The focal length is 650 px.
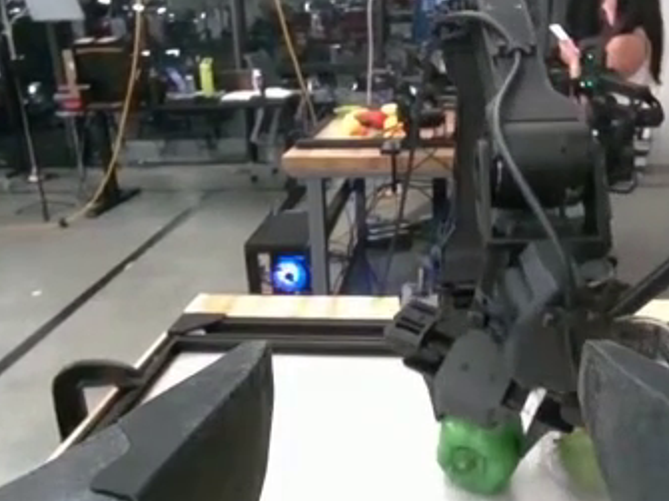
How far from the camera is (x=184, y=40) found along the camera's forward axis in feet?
14.604

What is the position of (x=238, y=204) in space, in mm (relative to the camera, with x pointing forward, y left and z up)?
(4409, 642, 307)

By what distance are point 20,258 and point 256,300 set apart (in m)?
3.062

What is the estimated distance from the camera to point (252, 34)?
449.3 cm

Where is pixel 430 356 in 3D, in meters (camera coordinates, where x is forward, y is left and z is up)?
(0.510, -0.076, -0.084)

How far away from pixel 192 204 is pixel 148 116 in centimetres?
66.9

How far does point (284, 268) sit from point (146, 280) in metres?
1.187

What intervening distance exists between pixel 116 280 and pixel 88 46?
4.586 ft

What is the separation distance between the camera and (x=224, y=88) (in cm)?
393.5

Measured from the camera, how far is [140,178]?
5066mm

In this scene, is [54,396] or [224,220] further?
[224,220]

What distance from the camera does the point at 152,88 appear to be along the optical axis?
149.59 inches

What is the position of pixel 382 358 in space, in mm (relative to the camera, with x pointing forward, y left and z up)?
(800, -60, -134)

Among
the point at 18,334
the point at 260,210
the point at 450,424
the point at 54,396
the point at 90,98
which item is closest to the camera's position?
the point at 450,424

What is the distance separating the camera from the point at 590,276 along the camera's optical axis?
15.20 inches

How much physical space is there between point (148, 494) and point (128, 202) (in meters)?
4.726

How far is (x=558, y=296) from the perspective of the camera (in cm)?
37.6

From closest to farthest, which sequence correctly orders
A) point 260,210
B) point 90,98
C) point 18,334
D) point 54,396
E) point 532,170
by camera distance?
point 532,170 → point 54,396 → point 18,334 → point 90,98 → point 260,210

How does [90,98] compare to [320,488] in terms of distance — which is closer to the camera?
[320,488]

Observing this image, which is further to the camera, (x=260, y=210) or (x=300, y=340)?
(x=260, y=210)

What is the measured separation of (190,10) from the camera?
173.61 inches

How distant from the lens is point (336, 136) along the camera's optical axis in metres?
2.220

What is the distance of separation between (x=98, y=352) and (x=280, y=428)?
204.9cm
